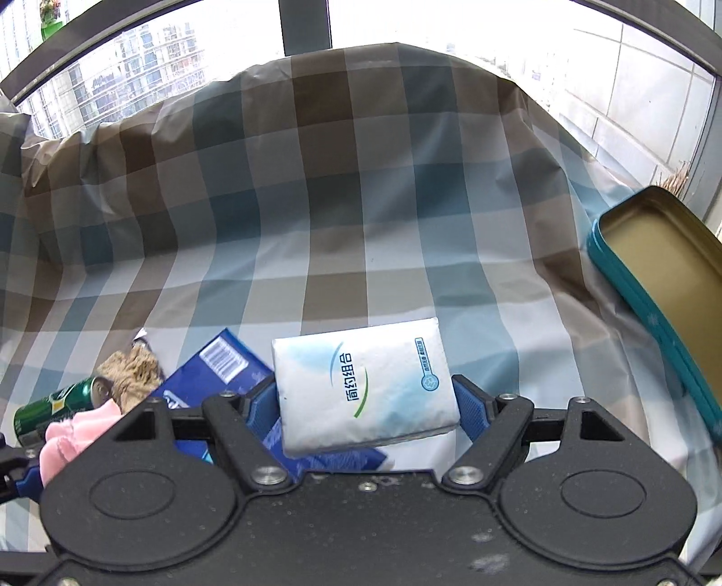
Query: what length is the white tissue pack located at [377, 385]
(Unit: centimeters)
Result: 6.3 centimeters
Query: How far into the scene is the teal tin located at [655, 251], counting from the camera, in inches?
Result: 11.8 inches
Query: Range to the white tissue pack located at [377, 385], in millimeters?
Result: 119 millimeters
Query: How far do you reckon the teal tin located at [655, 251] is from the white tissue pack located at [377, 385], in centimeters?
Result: 40.1 centimeters
